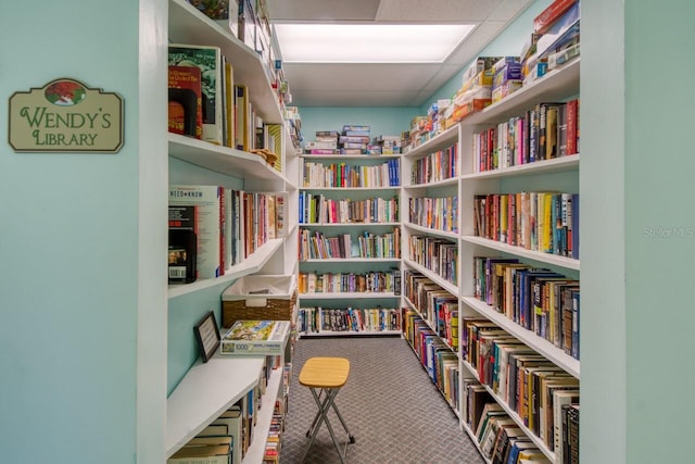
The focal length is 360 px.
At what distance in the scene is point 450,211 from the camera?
267cm

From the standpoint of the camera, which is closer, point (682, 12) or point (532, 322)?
point (682, 12)

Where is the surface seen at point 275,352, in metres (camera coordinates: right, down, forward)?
(-0.29, 0.49, 1.45)

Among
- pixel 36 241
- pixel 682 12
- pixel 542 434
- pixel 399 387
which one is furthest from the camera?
pixel 399 387

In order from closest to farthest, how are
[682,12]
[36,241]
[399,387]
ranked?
[36,241] → [682,12] → [399,387]

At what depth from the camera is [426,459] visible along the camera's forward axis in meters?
2.07

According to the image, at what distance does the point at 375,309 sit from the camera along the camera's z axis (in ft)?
13.8

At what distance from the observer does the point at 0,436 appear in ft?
2.37

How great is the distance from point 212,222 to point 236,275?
19 cm

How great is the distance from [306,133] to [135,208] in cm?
391

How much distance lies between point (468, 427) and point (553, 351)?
1105mm

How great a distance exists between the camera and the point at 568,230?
1.42m

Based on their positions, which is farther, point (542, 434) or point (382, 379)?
point (382, 379)

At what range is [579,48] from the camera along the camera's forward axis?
4.04 feet

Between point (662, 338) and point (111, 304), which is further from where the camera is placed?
point (662, 338)

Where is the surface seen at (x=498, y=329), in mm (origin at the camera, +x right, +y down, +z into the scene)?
(906, 584, 2125)

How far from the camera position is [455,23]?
2324 mm

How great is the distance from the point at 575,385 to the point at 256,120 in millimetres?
1845

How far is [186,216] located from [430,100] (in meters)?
3.75

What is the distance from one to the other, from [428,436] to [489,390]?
0.60 metres

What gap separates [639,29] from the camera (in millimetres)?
959

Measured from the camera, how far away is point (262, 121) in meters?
1.97

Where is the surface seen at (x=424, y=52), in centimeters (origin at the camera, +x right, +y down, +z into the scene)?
(62, -146, 290)
